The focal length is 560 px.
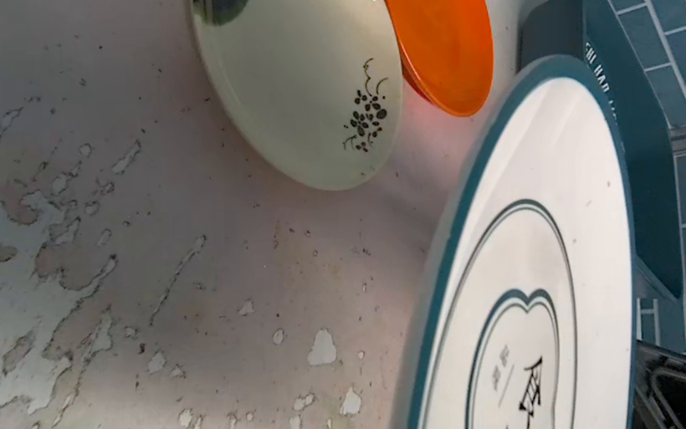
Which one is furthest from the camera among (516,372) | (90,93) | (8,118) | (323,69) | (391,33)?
(391,33)

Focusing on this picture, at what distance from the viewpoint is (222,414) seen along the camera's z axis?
25.3 cm

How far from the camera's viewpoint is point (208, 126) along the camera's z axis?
26.5 centimetres

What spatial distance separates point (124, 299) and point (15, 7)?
107mm

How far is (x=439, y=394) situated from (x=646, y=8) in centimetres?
72.8

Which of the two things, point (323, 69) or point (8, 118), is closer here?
point (8, 118)

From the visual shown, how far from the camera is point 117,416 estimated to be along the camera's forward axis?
8.64 inches

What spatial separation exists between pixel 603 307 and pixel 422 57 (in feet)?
0.827

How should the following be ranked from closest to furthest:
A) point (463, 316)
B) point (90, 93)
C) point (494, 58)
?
point (463, 316) < point (90, 93) < point (494, 58)

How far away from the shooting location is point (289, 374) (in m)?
0.282

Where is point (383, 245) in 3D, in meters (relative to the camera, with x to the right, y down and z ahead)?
(0.026, 0.019, 0.351)

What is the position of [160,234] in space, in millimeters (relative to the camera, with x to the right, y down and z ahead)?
(-75, 8, 241)

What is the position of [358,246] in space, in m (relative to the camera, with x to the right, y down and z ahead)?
(0.010, 0.018, 0.332)

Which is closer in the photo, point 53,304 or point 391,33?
point 53,304

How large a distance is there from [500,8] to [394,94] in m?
0.250

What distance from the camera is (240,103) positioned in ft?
0.901

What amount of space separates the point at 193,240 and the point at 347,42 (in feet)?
0.527

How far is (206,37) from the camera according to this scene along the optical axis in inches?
9.92

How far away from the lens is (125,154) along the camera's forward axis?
9.19 inches

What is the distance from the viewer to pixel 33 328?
7.96 inches

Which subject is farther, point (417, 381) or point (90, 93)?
point (90, 93)

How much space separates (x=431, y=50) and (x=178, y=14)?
0.216 metres

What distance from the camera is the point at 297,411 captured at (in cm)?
28.4
